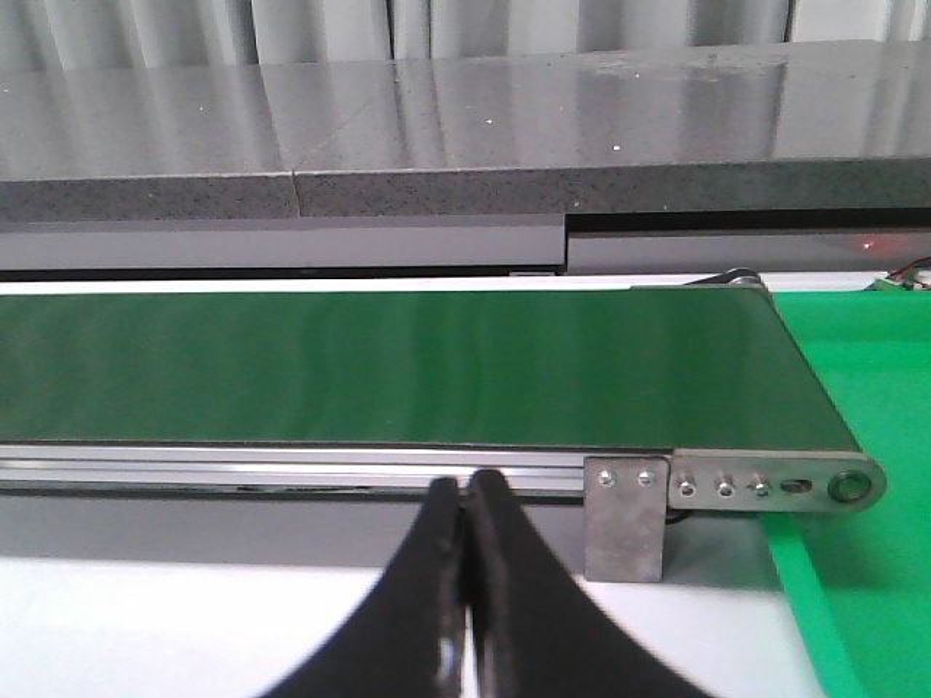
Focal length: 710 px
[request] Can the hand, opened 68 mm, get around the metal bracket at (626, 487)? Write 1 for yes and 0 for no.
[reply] 1
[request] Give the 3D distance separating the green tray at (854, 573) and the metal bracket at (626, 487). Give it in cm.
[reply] 11.3 cm
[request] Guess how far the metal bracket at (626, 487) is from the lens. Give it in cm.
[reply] 29.8 cm
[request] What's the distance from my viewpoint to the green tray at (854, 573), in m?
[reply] 0.317 m
